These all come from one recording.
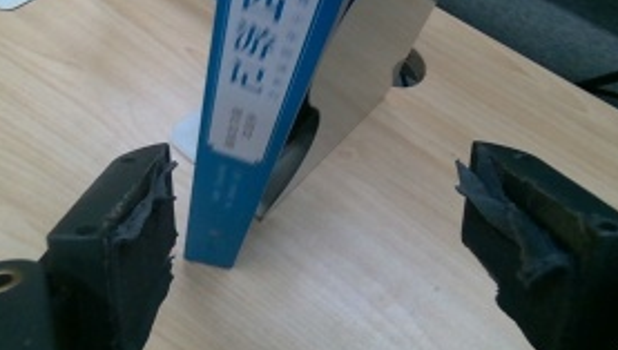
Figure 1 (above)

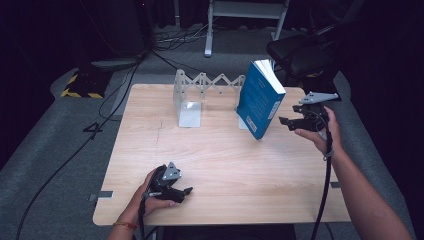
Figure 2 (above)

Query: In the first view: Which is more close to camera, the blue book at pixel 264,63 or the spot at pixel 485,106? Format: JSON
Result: {"result": "blue book at pixel 264,63"}
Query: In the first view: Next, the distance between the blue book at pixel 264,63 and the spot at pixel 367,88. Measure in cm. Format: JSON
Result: {"result_cm": 15.3}
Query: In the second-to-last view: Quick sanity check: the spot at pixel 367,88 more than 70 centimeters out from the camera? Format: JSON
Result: {"result": false}
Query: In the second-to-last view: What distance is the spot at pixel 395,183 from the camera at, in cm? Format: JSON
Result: {"result_cm": 32.1}
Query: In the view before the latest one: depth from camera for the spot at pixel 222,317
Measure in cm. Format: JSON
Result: {"result_cm": 25.9}
